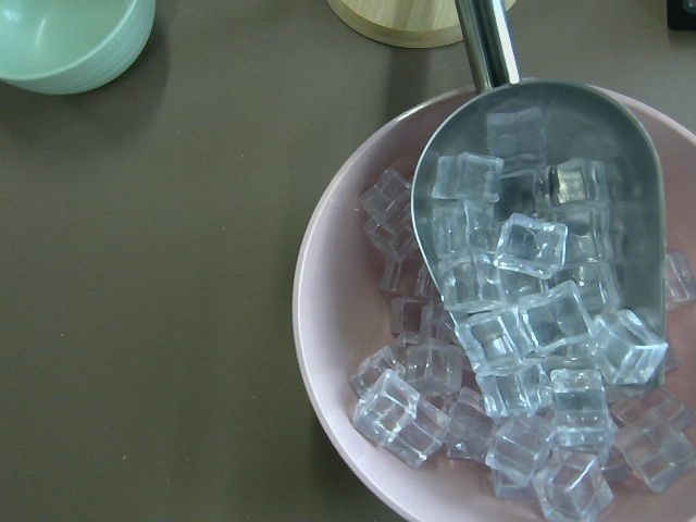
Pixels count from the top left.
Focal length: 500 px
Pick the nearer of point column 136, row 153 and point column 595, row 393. point column 595, row 393
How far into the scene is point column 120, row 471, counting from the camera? roughly 30.9 cm
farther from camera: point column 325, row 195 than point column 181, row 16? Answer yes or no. no
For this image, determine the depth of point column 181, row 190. roughly 34.0 cm
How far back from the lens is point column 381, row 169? roughly 24.7 cm
